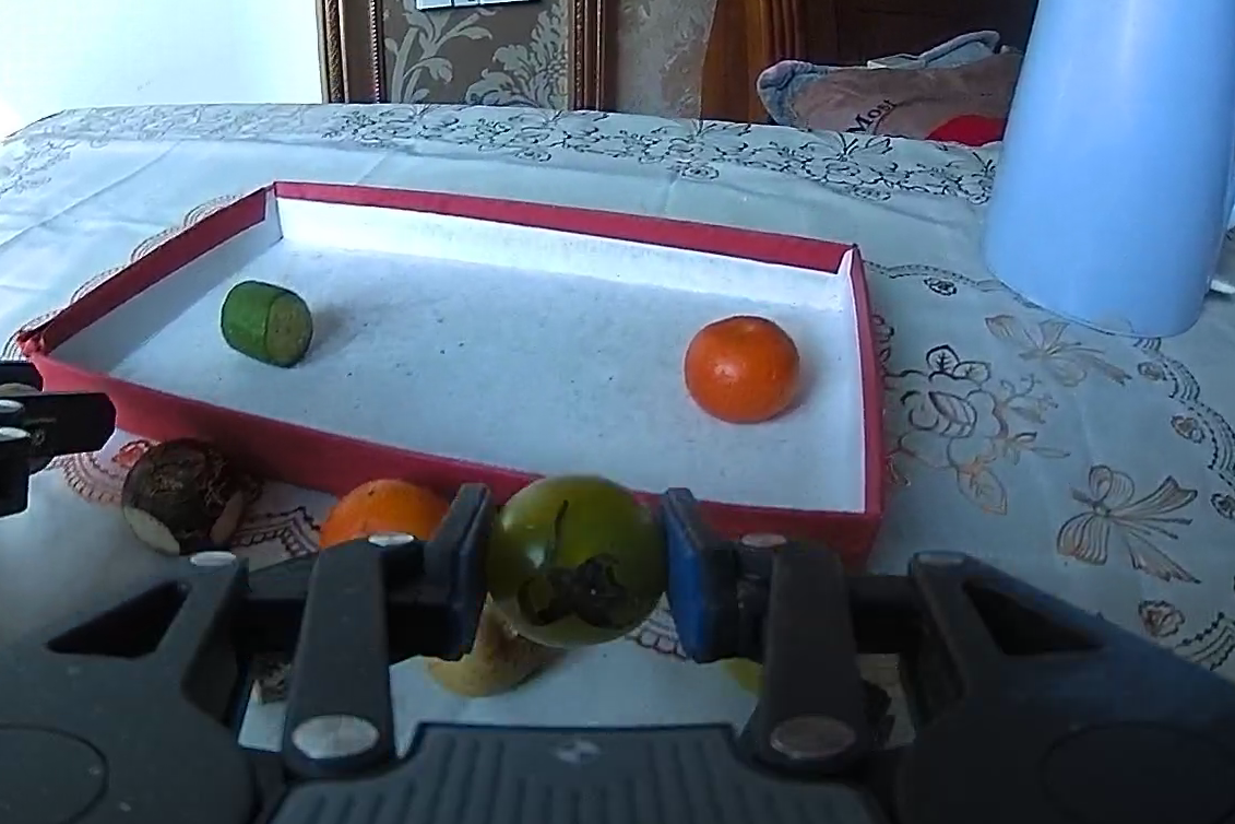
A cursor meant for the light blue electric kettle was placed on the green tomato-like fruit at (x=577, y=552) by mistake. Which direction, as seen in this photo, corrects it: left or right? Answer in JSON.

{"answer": "right"}

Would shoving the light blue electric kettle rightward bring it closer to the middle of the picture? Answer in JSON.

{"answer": "no"}

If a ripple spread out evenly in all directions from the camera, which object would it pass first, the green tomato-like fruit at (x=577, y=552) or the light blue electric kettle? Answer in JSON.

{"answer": "the green tomato-like fruit"}

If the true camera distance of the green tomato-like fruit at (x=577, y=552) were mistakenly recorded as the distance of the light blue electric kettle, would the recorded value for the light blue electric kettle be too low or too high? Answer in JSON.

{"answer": "too low"}

